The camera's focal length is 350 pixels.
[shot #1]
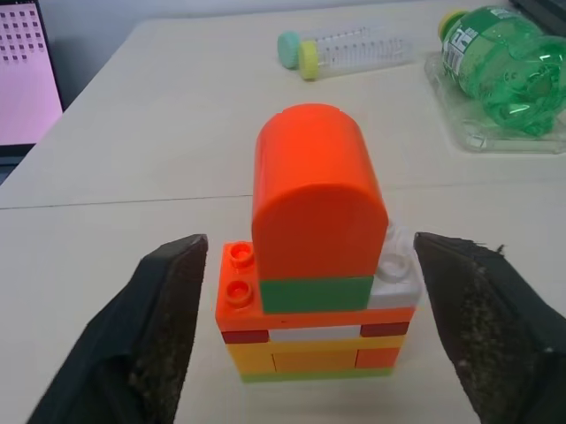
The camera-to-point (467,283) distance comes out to 7.3 cm.
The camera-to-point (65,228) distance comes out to 23.5 cm.
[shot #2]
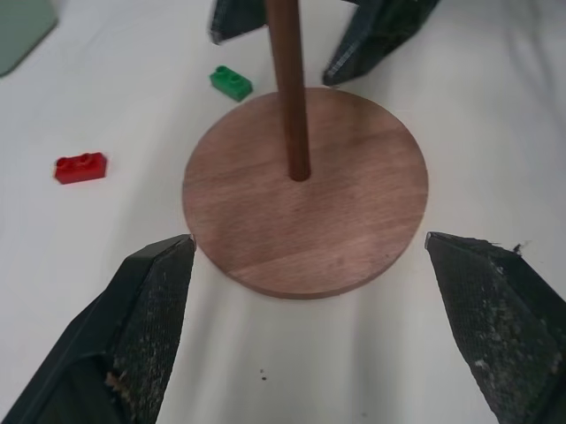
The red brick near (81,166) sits 23.1 cm from the camera.
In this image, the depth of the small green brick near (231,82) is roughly 25.0 cm.
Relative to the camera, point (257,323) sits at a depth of 17.7 cm.
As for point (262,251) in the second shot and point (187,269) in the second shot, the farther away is point (262,251) in the second shot.
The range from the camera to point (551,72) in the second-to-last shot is 22.8 cm.
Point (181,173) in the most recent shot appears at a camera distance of 23.0 cm.
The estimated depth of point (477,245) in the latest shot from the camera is 8.2 cm.
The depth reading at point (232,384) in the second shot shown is 16.5 cm.
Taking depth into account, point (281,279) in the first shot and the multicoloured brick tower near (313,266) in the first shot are 1.0 cm apart.
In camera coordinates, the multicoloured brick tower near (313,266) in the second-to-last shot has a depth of 9.3 cm.
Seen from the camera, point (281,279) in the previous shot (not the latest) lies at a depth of 9.7 cm.
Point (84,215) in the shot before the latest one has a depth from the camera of 24.2 cm.
